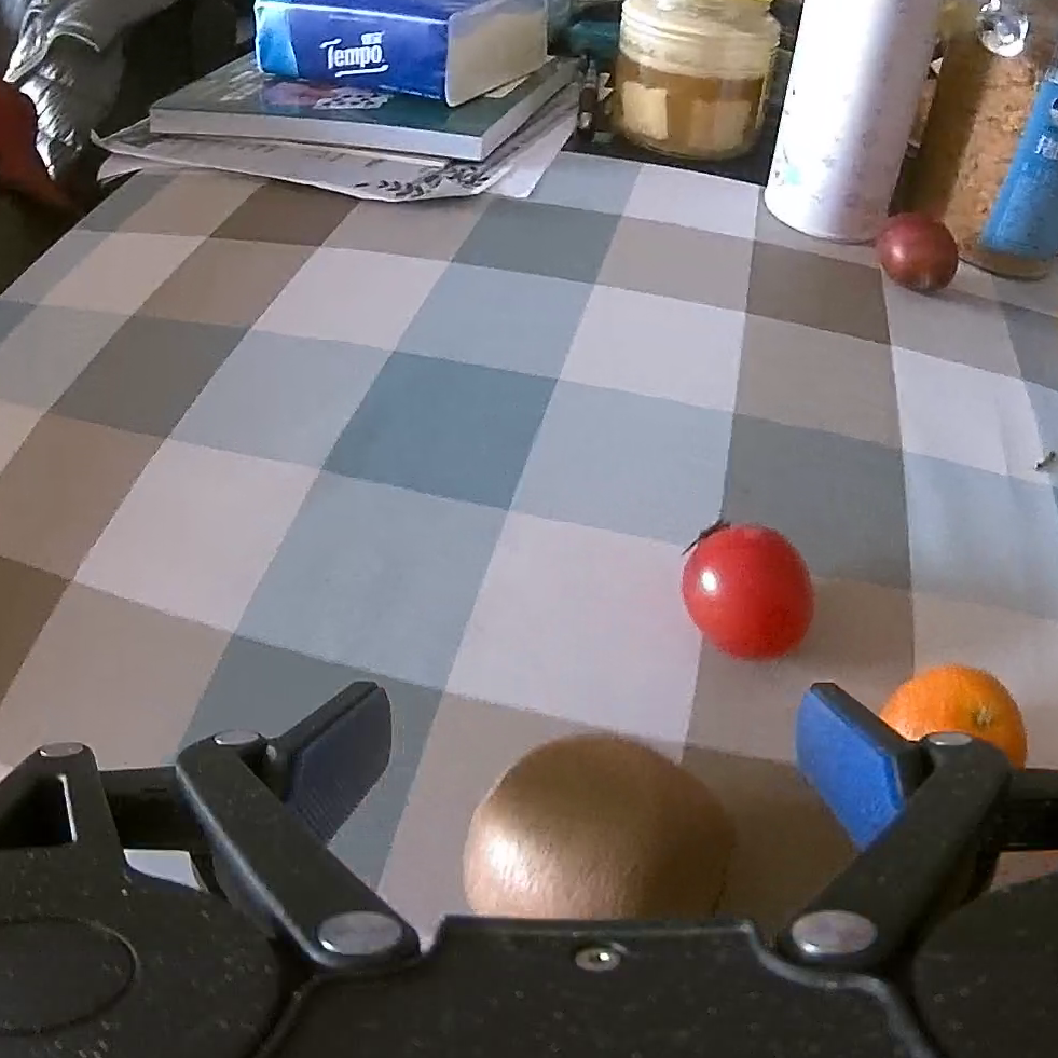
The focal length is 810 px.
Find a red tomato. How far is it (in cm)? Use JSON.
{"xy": [746, 580], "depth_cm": 20.7}
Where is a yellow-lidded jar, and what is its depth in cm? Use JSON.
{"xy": [699, 36], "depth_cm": 37.0}
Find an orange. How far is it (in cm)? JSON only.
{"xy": [945, 698], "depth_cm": 18.4}
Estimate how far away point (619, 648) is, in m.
0.22
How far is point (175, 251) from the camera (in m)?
0.34
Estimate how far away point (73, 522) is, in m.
0.23
